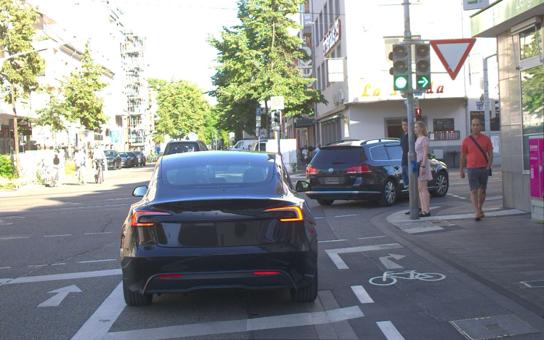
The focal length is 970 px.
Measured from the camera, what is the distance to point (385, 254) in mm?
12722

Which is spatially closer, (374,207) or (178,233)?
(178,233)

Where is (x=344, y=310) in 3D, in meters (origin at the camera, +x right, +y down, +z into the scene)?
(0.70, 1.33, 9.05)

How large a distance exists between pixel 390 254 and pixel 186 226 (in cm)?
501

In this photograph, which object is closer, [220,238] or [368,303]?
[220,238]

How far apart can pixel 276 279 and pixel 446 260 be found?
13.8 feet

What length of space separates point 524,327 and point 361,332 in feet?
4.26

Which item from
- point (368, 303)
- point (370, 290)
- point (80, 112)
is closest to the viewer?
point (368, 303)

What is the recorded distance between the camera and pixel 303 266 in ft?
27.4

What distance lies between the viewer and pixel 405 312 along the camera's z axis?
861 centimetres

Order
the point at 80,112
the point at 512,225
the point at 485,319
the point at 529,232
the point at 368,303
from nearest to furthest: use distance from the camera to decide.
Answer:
the point at 485,319 < the point at 368,303 < the point at 529,232 < the point at 512,225 < the point at 80,112

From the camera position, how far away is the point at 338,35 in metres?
53.0

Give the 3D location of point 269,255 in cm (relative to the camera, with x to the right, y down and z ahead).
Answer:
(0, 75, 817)

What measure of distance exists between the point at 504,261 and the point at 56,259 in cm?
611

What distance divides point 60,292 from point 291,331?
11.4ft

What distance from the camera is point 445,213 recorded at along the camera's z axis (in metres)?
18.3

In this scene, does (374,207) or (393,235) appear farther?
(374,207)

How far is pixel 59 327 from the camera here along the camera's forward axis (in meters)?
8.46

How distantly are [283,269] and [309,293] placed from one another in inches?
16.8

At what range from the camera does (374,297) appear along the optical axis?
9.49m

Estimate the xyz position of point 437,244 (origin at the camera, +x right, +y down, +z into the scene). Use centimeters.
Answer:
(226, 105, 1315)

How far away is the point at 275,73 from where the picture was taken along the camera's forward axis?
163ft

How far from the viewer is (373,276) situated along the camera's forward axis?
10.7 meters
